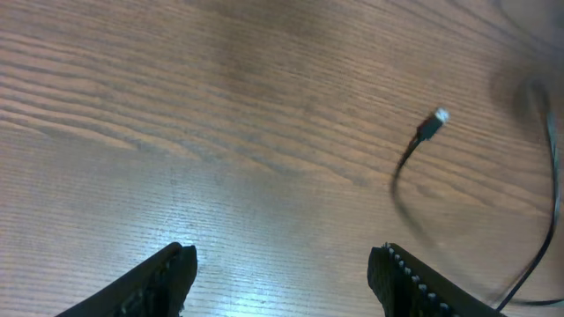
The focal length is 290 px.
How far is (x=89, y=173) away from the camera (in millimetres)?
260

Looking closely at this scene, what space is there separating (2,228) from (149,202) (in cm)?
12.3

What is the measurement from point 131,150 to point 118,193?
0.04 meters

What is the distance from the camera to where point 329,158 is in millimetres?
305

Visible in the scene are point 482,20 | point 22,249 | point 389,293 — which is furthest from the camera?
point 482,20

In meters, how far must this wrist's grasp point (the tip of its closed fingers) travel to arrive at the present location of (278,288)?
0.23

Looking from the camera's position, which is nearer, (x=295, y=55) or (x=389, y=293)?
(x=389, y=293)

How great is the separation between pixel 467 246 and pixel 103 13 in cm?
46.4

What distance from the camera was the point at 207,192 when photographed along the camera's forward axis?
28.2cm

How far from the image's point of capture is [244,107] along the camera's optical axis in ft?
0.93

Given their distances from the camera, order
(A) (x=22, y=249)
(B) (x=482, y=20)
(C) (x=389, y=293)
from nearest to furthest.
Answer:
(C) (x=389, y=293) < (A) (x=22, y=249) < (B) (x=482, y=20)

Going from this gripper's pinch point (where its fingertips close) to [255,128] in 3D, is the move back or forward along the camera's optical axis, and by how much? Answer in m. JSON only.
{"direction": "forward", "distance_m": 0.192}

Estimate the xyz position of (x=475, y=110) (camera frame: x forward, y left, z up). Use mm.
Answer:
(338, -228, 58)

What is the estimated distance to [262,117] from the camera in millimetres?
288

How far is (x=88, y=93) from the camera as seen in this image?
0.26 meters

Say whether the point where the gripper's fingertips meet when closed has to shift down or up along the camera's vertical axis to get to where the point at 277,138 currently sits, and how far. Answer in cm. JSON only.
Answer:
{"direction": "up", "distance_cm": 5.4}

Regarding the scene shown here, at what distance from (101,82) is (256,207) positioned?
184 mm

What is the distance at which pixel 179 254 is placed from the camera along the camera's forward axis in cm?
8.9

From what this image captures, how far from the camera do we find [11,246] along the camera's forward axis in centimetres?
25.1

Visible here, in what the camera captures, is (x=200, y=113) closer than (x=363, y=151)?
Yes

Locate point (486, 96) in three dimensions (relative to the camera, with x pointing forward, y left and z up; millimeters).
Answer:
(340, -243, 75)

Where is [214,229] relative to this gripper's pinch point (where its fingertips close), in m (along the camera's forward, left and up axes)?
(0.191, 0.069, -0.037)

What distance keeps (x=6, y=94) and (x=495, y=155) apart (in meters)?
0.51

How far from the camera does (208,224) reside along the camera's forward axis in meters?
0.28

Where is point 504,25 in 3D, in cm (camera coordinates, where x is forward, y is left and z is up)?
(33.8, -26.3, 15.9)

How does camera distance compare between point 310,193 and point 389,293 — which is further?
point 310,193

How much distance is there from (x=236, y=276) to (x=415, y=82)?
0.939 ft
